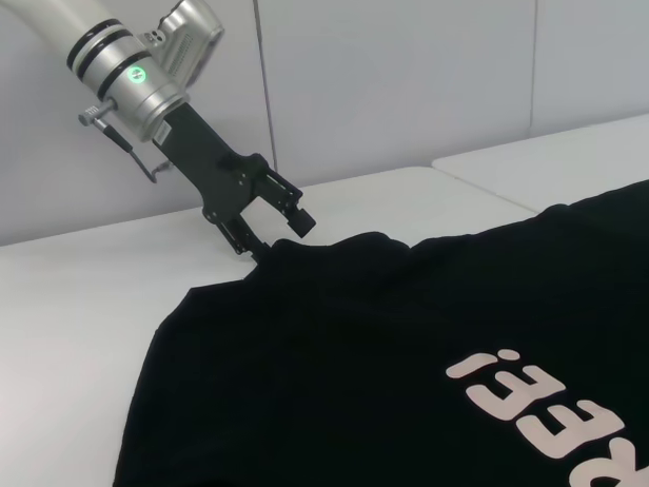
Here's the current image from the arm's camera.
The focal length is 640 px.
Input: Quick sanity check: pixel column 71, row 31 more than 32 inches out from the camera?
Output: nope
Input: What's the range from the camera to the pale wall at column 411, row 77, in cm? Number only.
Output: 84.4
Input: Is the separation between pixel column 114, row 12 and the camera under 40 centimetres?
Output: nope
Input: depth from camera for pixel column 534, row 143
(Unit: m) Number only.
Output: 0.905
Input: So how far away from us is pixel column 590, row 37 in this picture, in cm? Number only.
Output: 92.0
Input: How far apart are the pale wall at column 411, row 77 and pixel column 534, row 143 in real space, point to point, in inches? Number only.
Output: 8.2
